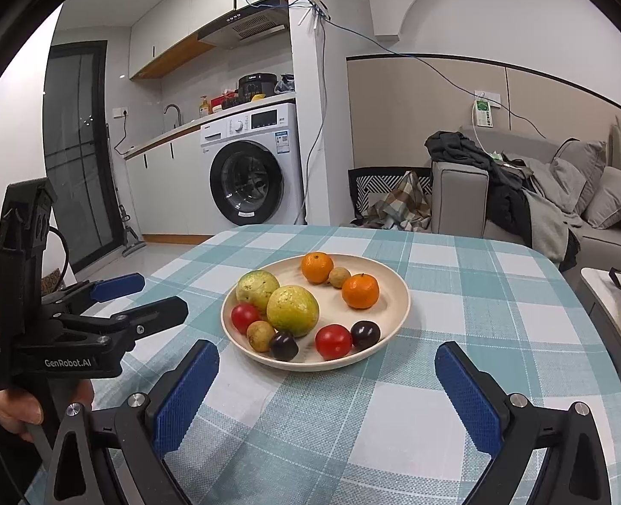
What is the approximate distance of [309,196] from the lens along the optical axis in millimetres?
1299

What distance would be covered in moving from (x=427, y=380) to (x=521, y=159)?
4.301 ft

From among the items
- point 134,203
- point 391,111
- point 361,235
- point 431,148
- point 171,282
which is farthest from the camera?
point 134,203

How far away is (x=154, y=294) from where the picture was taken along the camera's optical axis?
0.36 meters

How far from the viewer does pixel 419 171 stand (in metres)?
1.46

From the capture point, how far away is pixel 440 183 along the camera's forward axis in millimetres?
837

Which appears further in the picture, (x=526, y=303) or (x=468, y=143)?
(x=468, y=143)

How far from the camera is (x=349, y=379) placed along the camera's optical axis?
19.5cm

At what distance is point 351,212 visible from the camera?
1.67m

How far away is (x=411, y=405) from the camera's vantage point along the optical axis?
0.530ft

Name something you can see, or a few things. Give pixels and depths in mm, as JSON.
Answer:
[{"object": "small brown longan", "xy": [260, 336], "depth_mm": 219}]

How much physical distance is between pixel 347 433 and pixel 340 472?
0.102ft

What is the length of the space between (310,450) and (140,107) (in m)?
2.81

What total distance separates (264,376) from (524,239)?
3.191ft

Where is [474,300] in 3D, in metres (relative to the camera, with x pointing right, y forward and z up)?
(0.192, 0.263, -0.054)

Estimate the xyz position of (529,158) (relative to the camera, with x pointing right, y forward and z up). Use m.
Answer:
(1.077, 0.915, 0.500)

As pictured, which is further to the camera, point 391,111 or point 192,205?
point 192,205

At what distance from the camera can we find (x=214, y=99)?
169.1 centimetres
